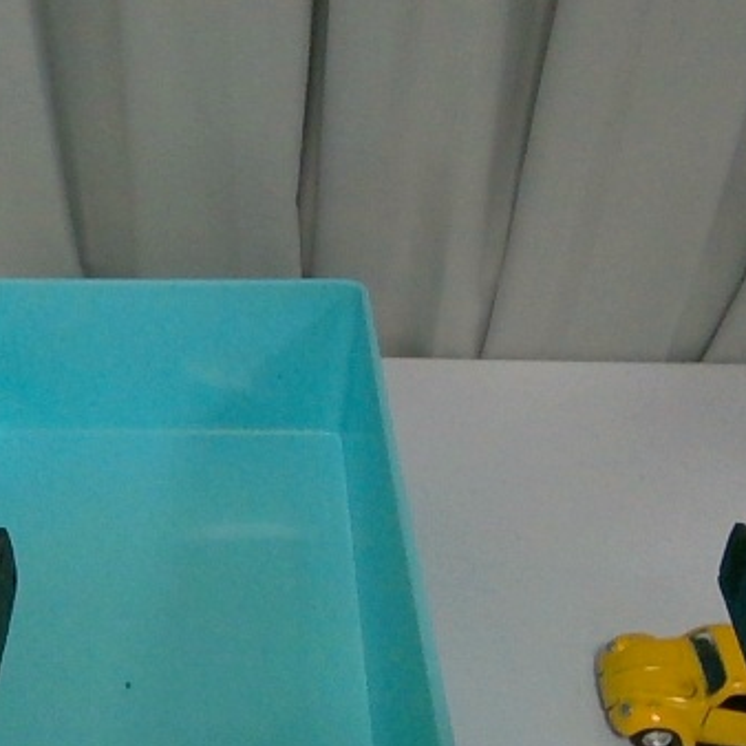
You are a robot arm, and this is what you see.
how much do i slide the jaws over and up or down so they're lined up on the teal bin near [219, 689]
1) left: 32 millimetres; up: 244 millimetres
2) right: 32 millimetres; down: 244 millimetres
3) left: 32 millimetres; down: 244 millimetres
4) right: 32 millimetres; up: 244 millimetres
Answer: 3)
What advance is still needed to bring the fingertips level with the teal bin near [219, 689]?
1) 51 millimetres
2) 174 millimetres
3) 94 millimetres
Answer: 2)
